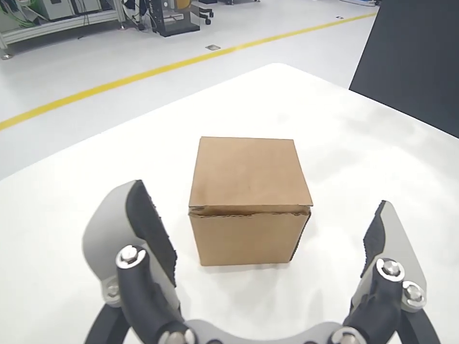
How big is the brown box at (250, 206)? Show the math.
Actual size ≈ 10.9 cm
Edge pixels: (250, 138), (250, 263)
Size in the image = 263 - 138 = 125 px
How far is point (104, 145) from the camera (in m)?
0.295
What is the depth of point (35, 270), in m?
0.185
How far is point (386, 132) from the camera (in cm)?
37.6
